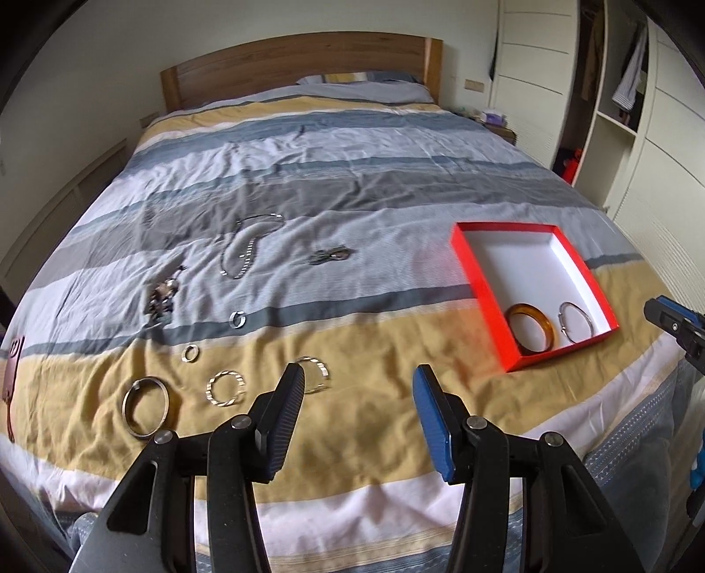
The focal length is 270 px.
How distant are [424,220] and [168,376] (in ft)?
1.36

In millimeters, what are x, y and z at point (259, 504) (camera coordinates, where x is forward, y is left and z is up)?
(163, 80, -164)

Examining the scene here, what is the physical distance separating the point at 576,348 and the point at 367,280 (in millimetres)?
273

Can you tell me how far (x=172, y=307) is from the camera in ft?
0.95

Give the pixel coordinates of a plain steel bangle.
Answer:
(146, 406)

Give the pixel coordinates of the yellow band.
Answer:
[191,352]

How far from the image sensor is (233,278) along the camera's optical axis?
32.3 cm

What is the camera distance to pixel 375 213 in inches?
16.69

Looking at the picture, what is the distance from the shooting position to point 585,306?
0.996 feet

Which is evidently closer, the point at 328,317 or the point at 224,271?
the point at 328,317

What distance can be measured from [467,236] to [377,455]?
306mm

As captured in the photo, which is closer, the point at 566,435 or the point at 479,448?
the point at 479,448

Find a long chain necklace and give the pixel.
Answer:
[250, 247]

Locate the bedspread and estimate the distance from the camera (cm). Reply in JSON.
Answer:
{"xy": [352, 211], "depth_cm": 42.4}

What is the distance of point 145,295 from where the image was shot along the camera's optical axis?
295mm

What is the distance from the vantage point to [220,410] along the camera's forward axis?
0.704 ft

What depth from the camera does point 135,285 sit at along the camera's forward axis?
12.16 inches

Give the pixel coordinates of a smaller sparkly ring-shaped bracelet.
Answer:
(226, 388)

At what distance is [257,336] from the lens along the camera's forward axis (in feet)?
0.88

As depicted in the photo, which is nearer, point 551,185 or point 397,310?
point 397,310

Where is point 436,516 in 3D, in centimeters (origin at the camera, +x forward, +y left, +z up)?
(16.3, -6.4, -17.6)

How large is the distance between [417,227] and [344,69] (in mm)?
1578

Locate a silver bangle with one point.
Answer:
[314, 375]
